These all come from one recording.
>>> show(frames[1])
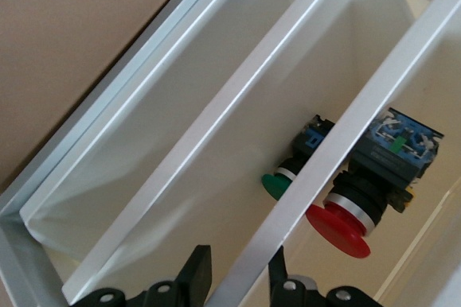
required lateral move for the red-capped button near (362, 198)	right
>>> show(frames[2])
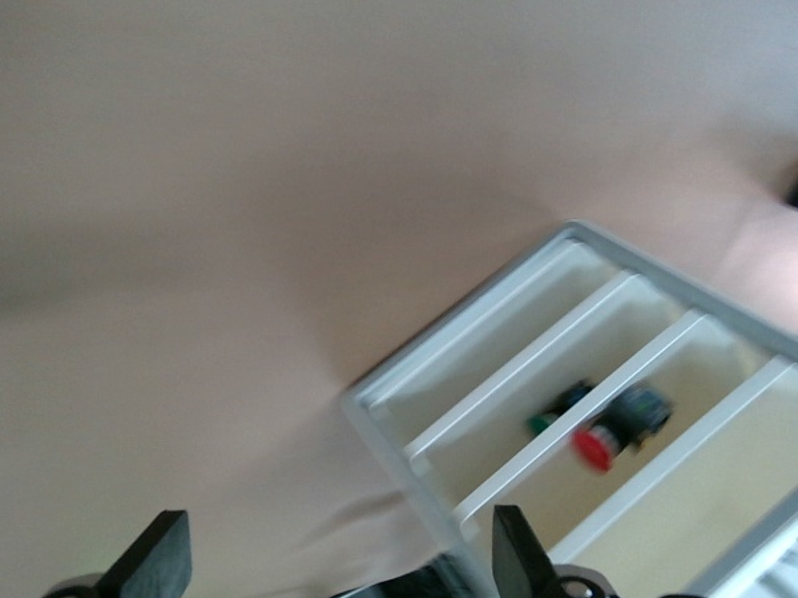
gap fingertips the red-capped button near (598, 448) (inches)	12
